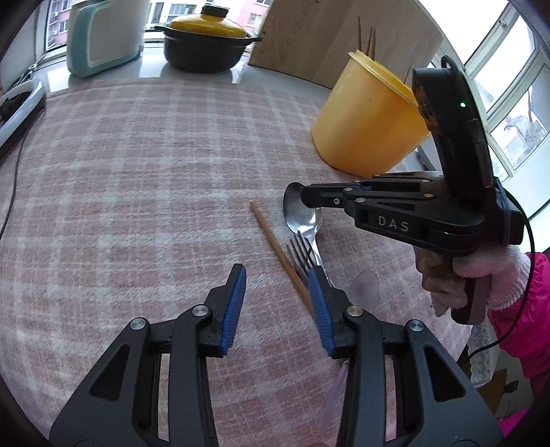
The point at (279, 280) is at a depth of 16.0 centimeters.
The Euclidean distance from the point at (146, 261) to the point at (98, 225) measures 5.2 centimeters.
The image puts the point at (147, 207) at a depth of 14.5 centimeters.
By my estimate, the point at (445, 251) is 8.3 centimeters from the camera.
